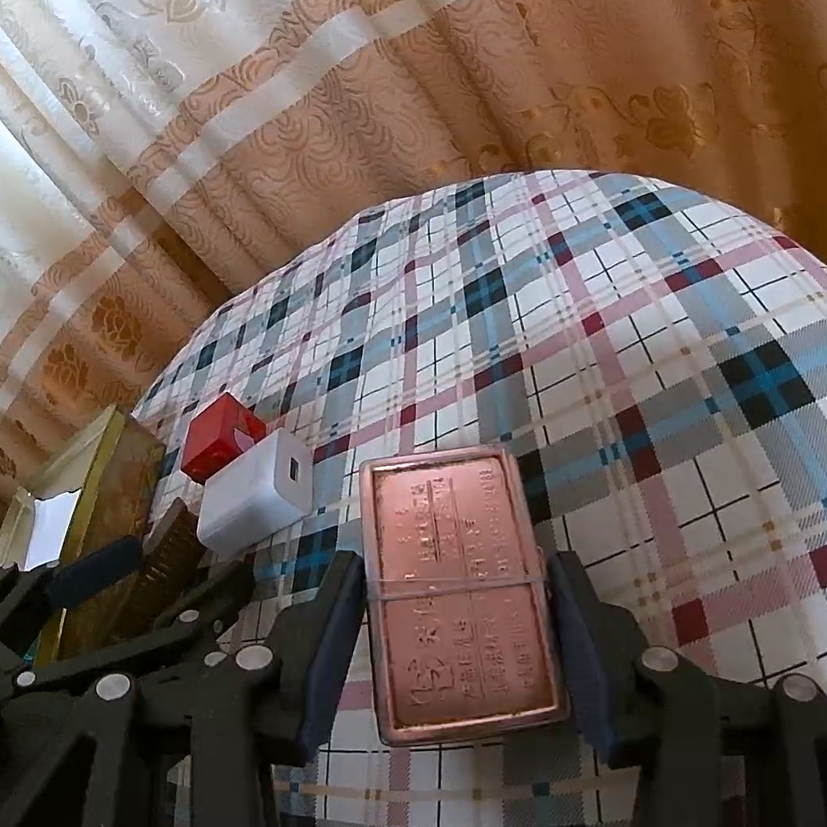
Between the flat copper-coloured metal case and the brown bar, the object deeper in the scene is the brown bar.
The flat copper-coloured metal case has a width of 4.0 cm.
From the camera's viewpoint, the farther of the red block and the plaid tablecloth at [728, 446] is the red block.
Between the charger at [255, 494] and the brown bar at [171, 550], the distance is 6.3 cm.
